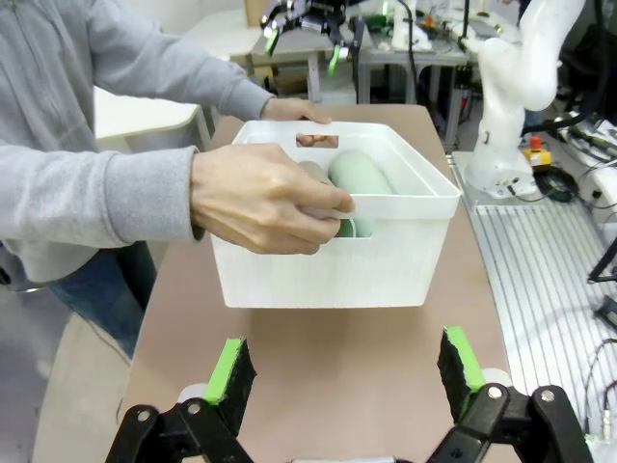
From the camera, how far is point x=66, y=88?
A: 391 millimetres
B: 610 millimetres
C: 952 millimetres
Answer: A
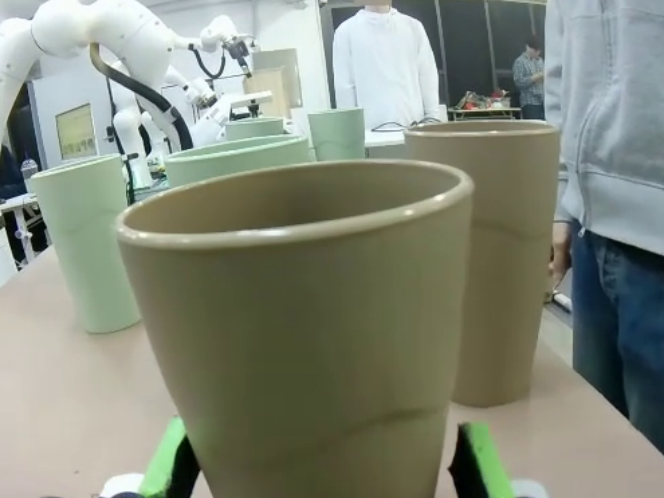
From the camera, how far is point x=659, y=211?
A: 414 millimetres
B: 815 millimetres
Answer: A
